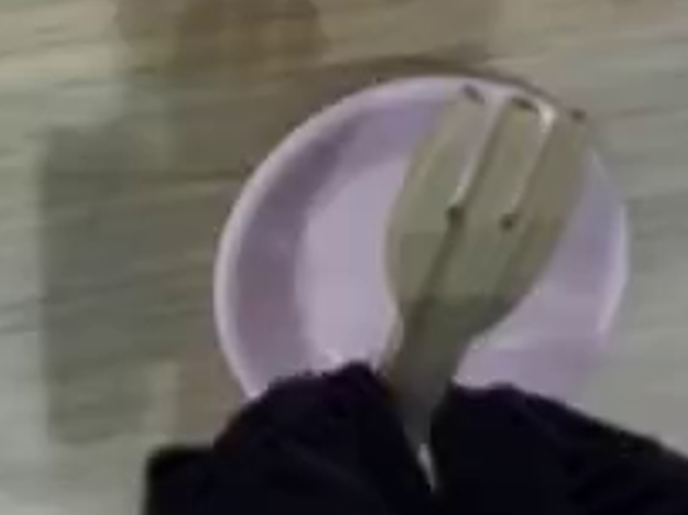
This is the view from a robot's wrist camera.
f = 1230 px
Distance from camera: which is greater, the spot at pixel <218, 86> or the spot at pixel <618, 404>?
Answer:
The spot at pixel <618, 404> lies farther out.
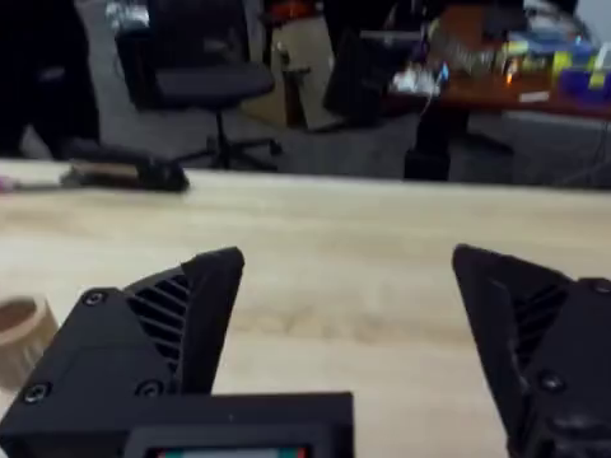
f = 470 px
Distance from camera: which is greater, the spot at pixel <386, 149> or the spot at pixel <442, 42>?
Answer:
The spot at pixel <386, 149> lies farther out.
